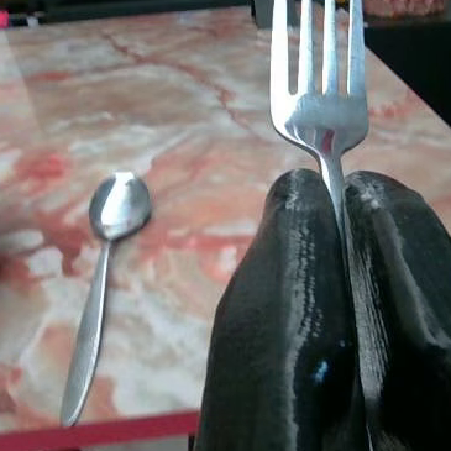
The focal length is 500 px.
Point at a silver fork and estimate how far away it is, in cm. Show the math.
Location: (324, 122)
Endpoints: (271, 102), (366, 102)
Span in the image = 366 - 271 = 95 px
Real span ≈ 2.3 cm
Distance = focal length * real span / span in the image = 500 * 2.3 / 95 = 12.1 cm
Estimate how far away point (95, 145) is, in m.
0.438
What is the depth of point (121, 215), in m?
0.298
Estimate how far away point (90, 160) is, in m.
0.411
